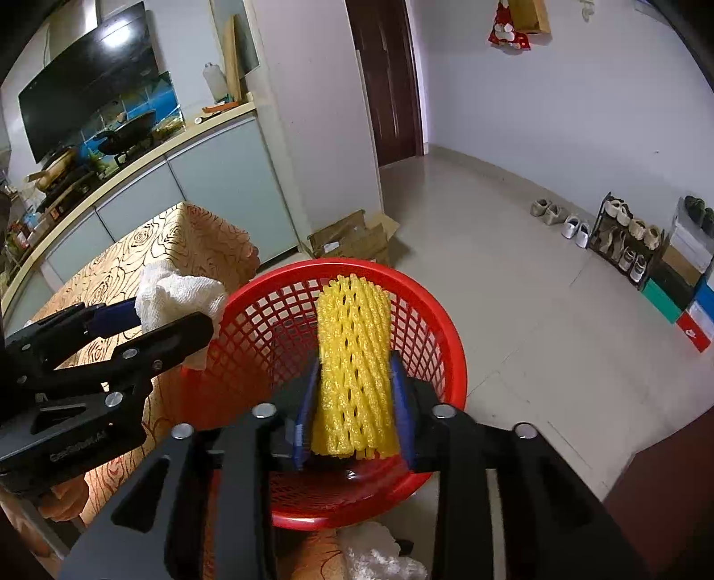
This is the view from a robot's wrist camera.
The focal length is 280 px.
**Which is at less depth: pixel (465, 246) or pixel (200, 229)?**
pixel (200, 229)

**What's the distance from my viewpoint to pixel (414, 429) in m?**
0.071 metres

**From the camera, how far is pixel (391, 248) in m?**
1.267 metres

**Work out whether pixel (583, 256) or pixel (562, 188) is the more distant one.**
pixel (562, 188)

